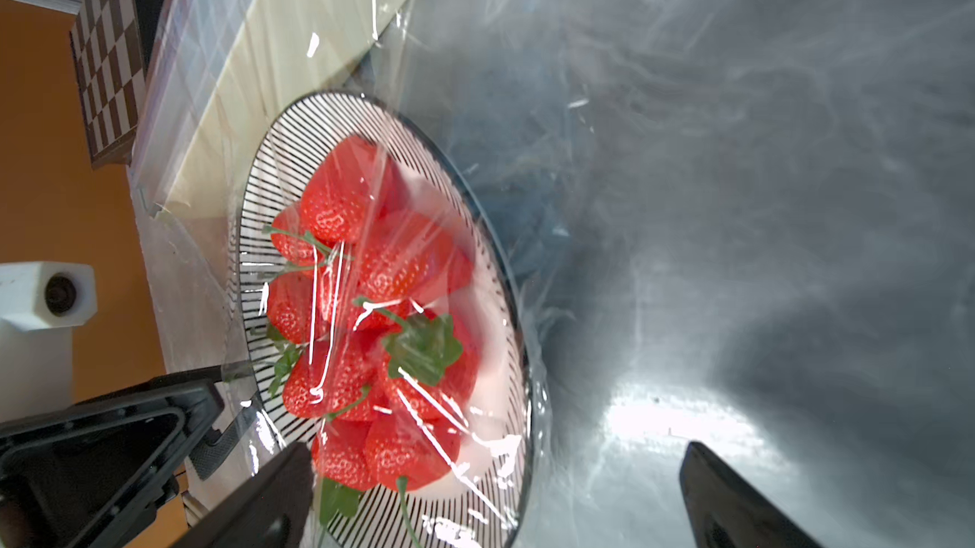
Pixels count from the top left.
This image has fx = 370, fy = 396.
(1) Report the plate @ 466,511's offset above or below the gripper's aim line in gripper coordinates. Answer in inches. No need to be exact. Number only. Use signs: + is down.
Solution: 3
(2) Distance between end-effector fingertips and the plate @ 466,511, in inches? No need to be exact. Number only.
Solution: 3
